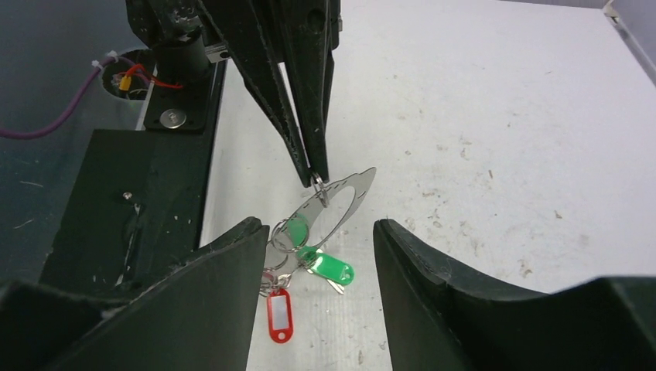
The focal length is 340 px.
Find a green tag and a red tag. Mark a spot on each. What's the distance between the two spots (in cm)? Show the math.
Green tag: pixel (329, 267), depth ≈ 33.9 cm
Red tag: pixel (278, 301), depth ≈ 32.1 cm
Offset in the image plane ≈ 5.6 cm
Depth offset = 33.9 - 32.1 = 1.8 cm
Total distance = √(offset in the image plane² + depth offset²) = √(5.6² + 1.8²) = 5.9 cm
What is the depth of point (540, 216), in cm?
40.7
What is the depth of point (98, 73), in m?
0.430
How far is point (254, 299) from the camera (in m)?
0.129
